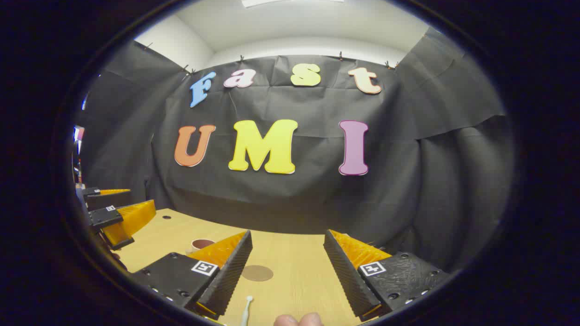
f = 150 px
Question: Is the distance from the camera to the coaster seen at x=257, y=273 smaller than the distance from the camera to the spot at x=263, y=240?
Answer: yes

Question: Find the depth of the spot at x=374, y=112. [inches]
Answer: 27.4 inches

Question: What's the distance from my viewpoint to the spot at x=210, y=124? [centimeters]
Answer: 81.2 centimeters

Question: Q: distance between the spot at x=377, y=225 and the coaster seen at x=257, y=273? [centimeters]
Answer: 63.8 centimeters

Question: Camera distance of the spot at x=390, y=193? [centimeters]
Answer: 63.8 centimeters

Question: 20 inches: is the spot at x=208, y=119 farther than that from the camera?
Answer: yes

